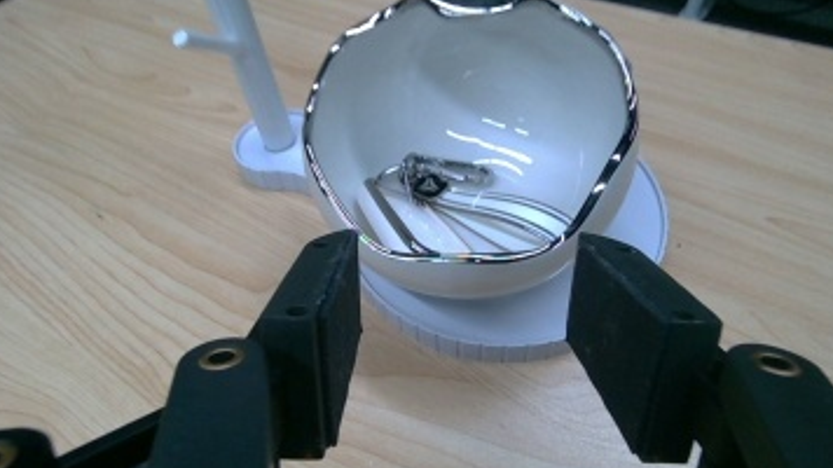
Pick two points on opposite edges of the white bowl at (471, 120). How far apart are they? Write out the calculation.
Real size ≈ 12.4 cm
Edges: (305, 139), (635, 139)
Size in pixels = 635 - 305 = 330 px
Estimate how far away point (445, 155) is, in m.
0.265
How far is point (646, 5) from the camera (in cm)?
155.0
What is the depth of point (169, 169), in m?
0.330
